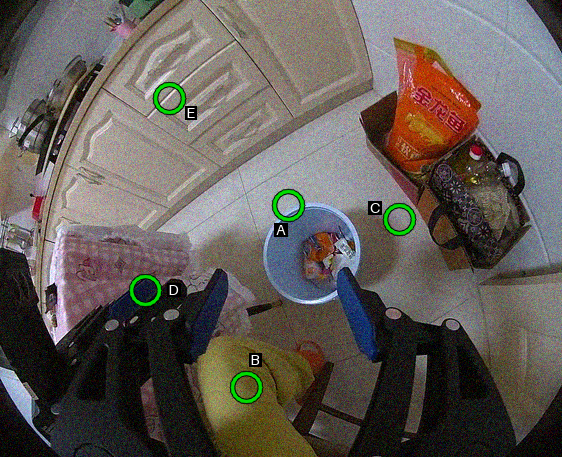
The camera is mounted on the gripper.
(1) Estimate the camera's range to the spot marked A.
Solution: That's 87.3 cm.
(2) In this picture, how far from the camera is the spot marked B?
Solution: Approximately 24.2 cm.
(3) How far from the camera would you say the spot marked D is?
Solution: Maybe 16.1 cm.
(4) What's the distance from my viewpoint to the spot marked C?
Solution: Approximately 67.4 cm.
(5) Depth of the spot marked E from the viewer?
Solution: It's about 58.2 cm away.
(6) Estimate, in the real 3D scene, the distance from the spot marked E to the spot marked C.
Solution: roughly 89.0 cm
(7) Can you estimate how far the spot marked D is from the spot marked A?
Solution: About 73.6 cm apart.
